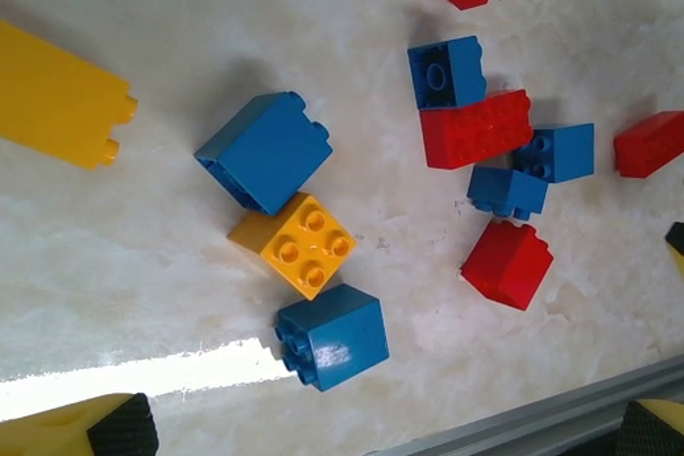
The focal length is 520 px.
required lateral move for the lone blue brick: Left.
tool tip to the lone blue brick along axis: 11.7 centimetres.
